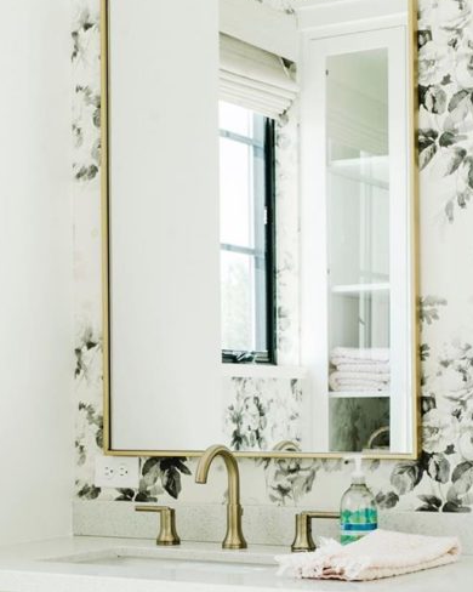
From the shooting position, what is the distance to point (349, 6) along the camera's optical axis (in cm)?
256

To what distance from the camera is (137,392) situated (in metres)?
2.77

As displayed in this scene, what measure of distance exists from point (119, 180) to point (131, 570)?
98 centimetres

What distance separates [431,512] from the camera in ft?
7.97

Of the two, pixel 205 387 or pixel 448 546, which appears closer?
pixel 448 546

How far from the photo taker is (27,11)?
2803 mm

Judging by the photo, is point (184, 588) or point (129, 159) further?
point (129, 159)

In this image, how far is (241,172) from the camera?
8.68 feet

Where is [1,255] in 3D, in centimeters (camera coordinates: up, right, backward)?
(8, -48, -267)

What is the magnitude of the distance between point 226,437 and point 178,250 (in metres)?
0.41

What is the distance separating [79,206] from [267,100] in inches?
20.7

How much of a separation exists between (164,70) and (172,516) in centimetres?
94

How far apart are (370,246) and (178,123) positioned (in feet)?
1.72

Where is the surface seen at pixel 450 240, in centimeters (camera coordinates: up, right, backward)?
(10, 40, -245)

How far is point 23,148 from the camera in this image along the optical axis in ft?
9.07

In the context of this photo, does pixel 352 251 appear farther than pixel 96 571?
Yes

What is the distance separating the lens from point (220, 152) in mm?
2676

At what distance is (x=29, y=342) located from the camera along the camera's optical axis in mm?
2739

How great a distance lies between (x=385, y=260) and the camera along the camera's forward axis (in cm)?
248

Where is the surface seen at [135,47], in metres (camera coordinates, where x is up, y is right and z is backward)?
(0.53, -0.22, -2.82)

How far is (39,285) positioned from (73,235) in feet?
0.57
